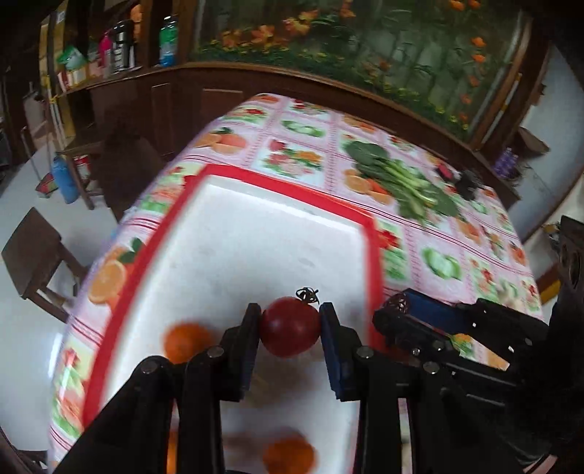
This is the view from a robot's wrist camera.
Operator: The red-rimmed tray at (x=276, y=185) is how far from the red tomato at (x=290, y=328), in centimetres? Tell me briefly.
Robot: They're about 17.2 cm apart.
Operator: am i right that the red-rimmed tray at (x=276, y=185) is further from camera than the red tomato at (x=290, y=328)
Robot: yes
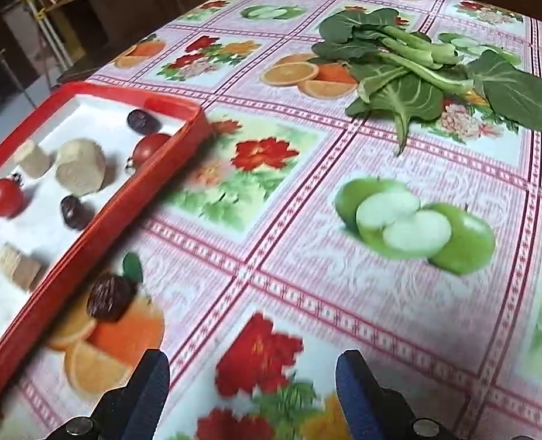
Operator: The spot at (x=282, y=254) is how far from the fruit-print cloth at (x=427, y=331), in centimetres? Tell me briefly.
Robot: They're about 7.8 cm apart.
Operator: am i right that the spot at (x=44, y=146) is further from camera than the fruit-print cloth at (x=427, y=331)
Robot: yes
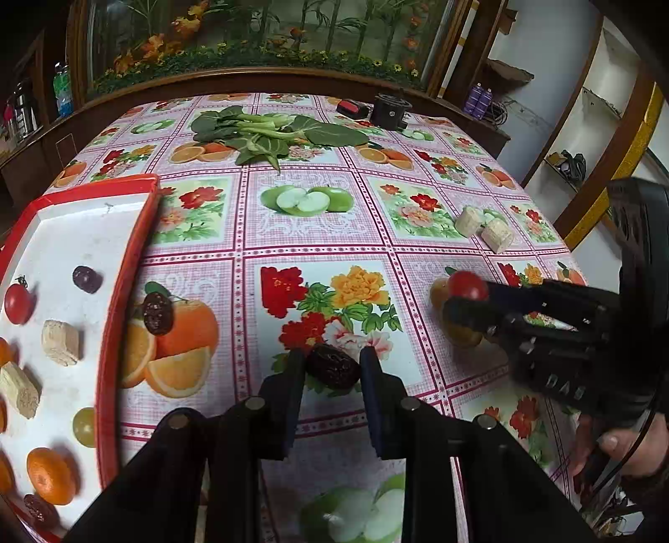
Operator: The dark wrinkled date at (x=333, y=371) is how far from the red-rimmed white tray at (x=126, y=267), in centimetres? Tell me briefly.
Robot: They're about 13.8 cm apart.
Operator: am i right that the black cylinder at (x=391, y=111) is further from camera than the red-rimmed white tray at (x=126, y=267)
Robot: yes
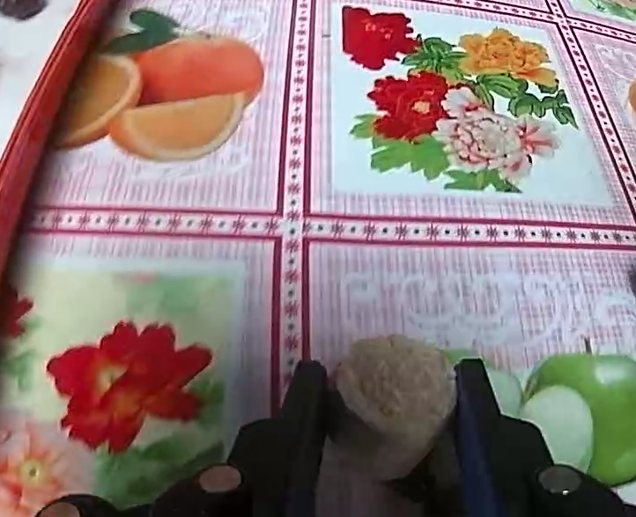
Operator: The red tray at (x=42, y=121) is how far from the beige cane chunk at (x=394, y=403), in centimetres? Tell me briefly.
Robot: They're about 12.3 cm apart.
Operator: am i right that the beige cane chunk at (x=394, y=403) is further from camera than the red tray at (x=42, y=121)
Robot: no
